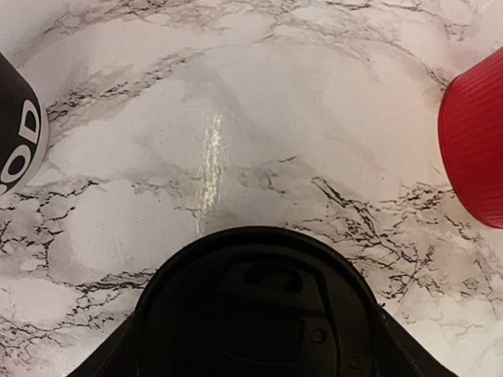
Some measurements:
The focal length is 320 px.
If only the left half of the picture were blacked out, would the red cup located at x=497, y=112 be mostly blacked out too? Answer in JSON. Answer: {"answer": "no"}
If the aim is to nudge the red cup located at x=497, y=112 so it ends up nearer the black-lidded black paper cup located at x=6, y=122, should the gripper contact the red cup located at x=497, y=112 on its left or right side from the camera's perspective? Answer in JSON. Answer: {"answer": "right"}
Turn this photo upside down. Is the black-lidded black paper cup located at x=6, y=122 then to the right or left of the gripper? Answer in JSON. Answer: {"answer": "right"}
